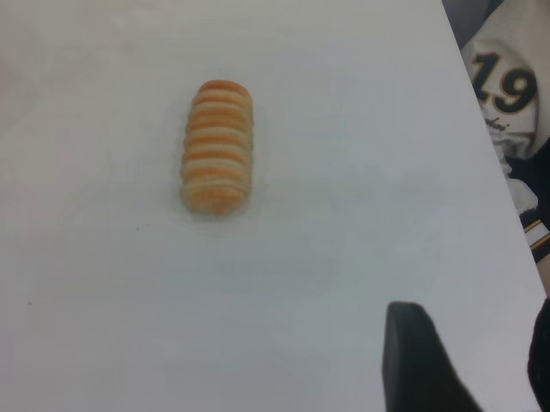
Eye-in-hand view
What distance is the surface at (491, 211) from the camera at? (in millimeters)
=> approx. 498 millimeters
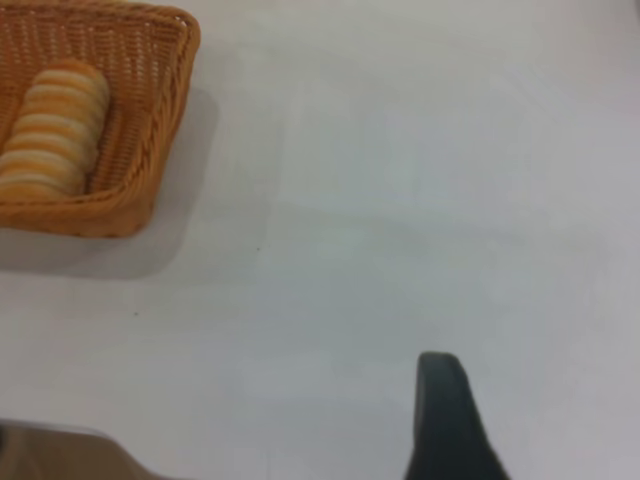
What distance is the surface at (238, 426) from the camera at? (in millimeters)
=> approx. 409 millimeters
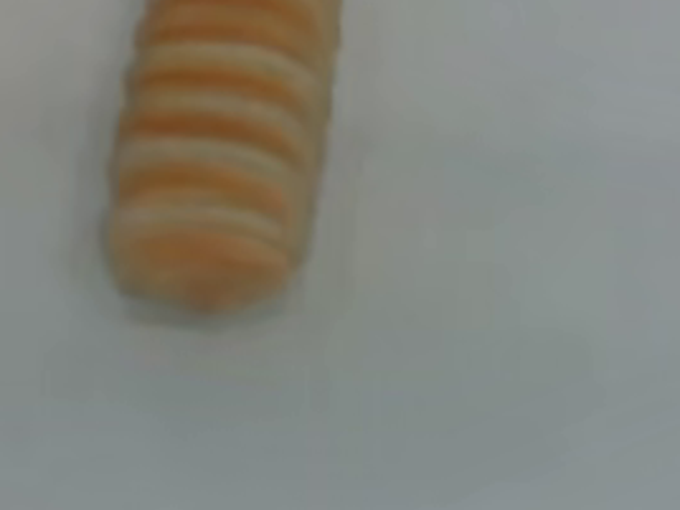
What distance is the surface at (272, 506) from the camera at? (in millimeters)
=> approx. 441 millimeters
